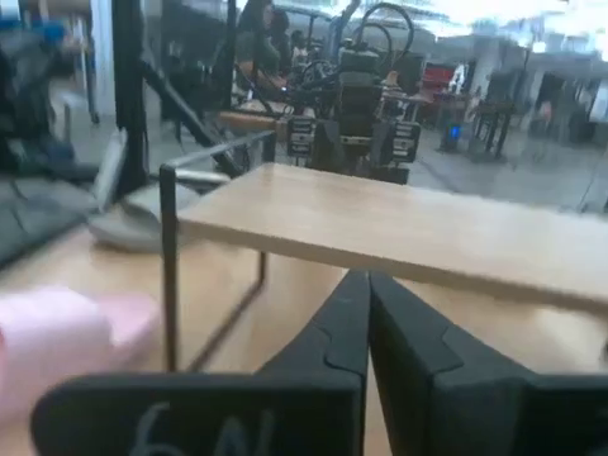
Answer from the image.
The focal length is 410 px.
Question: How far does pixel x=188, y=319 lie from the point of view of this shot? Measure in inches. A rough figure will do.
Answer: 16 inches

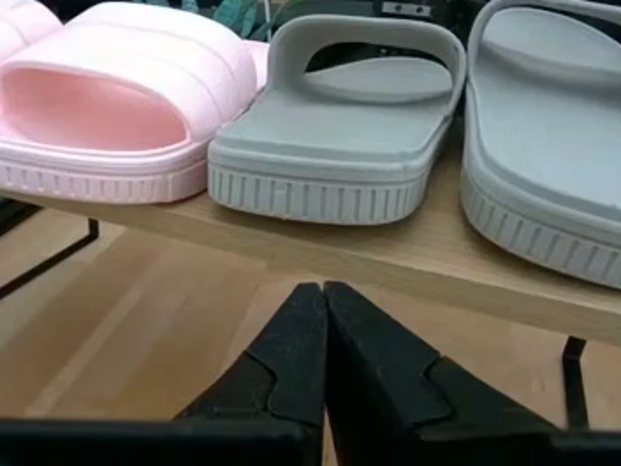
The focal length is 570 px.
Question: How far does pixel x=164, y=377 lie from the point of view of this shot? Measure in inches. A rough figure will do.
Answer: 14 inches

